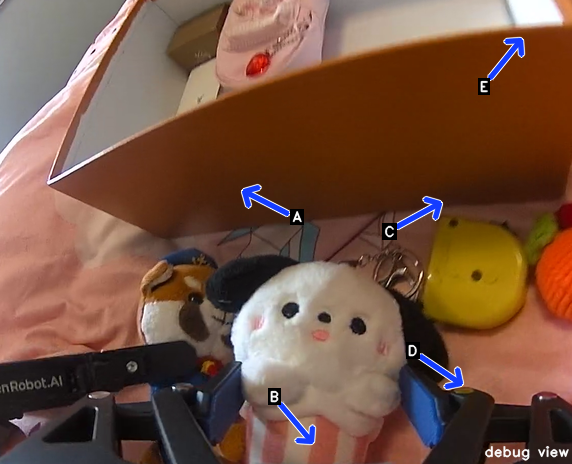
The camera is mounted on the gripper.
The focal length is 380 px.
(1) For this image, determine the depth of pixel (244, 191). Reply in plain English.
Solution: Somewhere near 21 cm.
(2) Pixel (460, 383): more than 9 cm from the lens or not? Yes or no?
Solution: Yes
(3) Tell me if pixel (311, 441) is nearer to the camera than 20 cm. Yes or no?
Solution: Yes
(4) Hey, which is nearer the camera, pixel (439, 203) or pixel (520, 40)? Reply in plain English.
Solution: Pretty sure it's pixel (520, 40).
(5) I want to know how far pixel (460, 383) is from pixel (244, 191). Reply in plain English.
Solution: It's about 15 cm.
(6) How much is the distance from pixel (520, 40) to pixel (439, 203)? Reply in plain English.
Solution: Roughly 12 cm.
